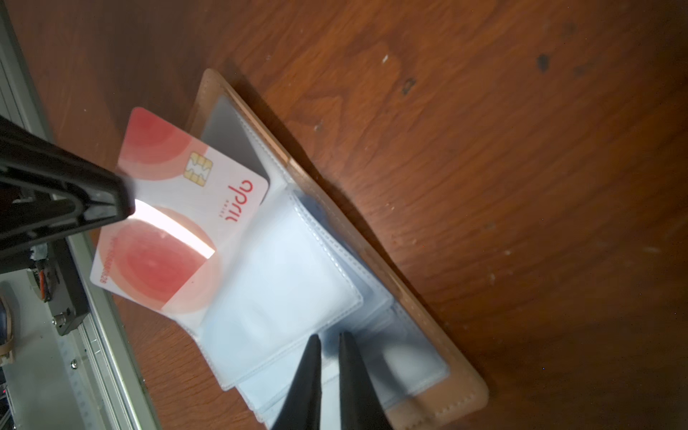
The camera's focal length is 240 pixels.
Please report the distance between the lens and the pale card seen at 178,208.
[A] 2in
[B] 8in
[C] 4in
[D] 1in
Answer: [C]
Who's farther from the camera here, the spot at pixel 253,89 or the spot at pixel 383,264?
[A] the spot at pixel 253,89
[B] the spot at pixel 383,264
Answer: [A]
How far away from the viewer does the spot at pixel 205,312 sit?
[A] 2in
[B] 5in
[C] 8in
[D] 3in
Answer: [B]
